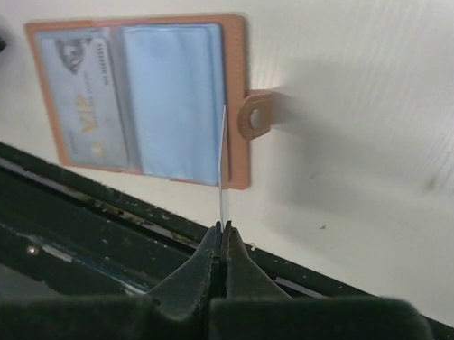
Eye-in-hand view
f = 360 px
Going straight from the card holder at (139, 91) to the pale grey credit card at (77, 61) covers 0.046 m.
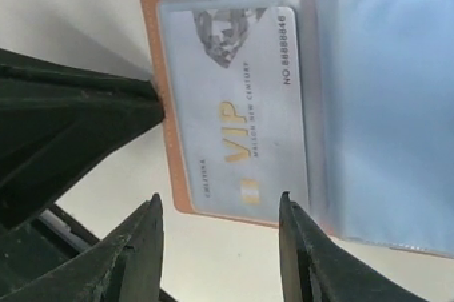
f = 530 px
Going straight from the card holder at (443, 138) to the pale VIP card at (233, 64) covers 0.081 m.
